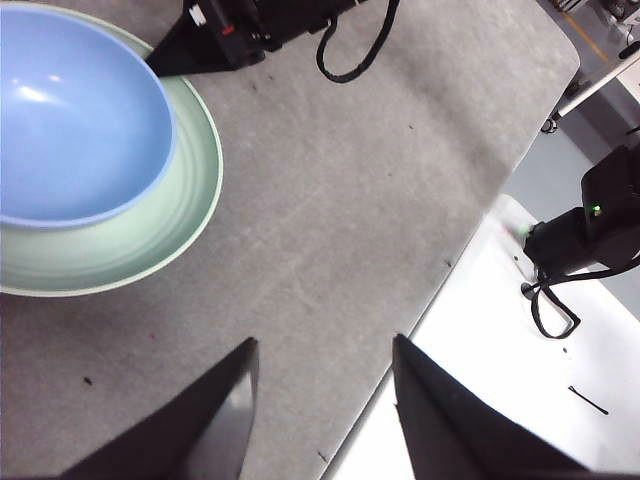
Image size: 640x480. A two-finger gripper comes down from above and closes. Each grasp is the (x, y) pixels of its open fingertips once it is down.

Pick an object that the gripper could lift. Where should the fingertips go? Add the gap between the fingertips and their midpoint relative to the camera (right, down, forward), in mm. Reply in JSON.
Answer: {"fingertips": [[345, 61], [361, 91]], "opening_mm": 39, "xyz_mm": [27, -175, 485]}

